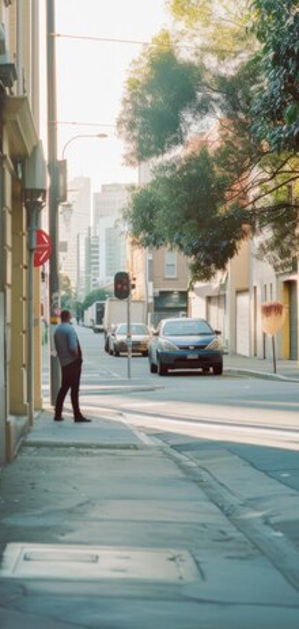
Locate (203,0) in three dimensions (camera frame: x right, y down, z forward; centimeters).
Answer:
(144, -843, 3549)

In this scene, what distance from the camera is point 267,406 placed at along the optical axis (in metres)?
21.2

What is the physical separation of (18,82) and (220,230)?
1688 centimetres

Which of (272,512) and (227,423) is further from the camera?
(227,423)

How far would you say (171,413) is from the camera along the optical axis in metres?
20.6

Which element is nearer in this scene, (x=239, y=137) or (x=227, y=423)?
(x=227, y=423)

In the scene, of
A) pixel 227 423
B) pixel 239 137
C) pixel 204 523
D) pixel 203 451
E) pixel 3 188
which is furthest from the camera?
pixel 239 137

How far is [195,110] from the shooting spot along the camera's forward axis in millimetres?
33430

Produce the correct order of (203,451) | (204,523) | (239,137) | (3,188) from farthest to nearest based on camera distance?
1. (239,137)
2. (203,451)
3. (3,188)
4. (204,523)

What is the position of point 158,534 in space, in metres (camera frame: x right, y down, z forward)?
(0.05, 1.37, 8.31)

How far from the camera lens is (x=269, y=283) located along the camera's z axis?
4968cm

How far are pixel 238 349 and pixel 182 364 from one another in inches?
894

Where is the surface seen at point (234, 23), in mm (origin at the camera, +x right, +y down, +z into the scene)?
(2245, -7679, 34923)

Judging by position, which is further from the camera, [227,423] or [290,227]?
[290,227]

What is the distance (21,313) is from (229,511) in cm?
607

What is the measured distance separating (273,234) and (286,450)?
21420 mm

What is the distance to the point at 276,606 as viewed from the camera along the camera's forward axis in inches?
246

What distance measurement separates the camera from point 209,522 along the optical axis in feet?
29.6

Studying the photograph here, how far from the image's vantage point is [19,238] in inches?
623

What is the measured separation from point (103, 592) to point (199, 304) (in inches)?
2524

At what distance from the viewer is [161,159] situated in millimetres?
34208

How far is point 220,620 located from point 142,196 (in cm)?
2983

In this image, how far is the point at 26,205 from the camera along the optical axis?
15542 mm
